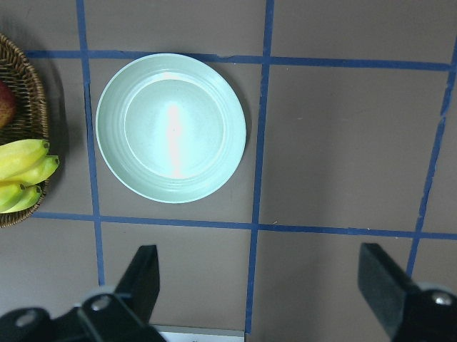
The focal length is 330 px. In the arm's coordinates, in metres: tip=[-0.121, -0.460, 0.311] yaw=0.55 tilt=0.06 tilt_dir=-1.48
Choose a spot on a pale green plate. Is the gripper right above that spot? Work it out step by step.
Pale green plate: pixel (170, 125)
Spot straight below the gripper: (253, 140)
Error right in the image ≈ -0.112 m
Error up in the image ≈ 0.024 m
Image right, in the arm's axes = (cos(yaw), sin(yaw)) = (cos(0.55), sin(0.55)) = (0.853, 0.523)
Image up, in the arm's axes = (-sin(yaw), cos(yaw)) = (-0.523, 0.853)
Move = error right × image right + error up × image up = -0.112 × (0.853, 0.523) + 0.024 × (-0.523, 0.853) = (-0.108, -0.038) m
Goal = tip + move = (-0.121, -0.460) + (-0.108, -0.038) = (-0.229, -0.498) m
Distance to move = √((-0.108)² + (-0.038)²) = 0.114 m
Lined up (within 0.02 m)? 0.114 ≥ 0.02, so no
